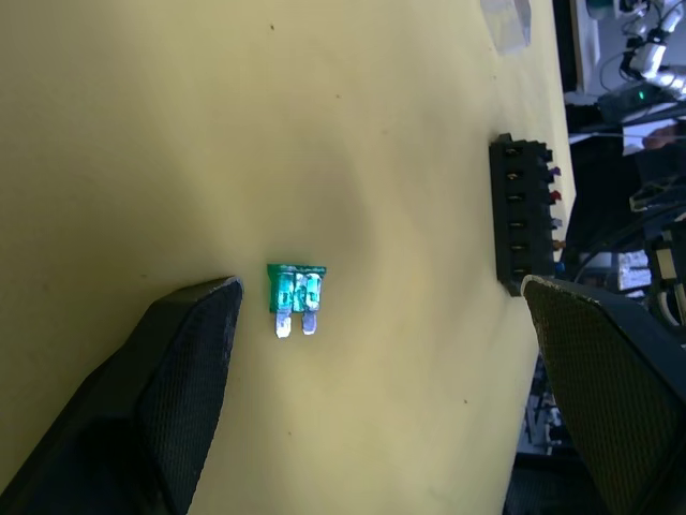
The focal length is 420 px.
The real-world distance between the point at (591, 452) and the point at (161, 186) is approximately 3.8 in.
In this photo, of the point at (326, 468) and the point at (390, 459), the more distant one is the point at (390, 459).
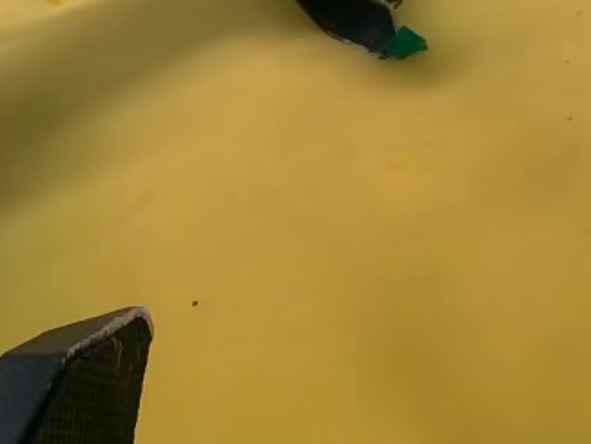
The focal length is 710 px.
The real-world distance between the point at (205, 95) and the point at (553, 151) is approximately 5.1 in.
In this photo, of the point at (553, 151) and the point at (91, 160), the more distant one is the point at (91, 160).
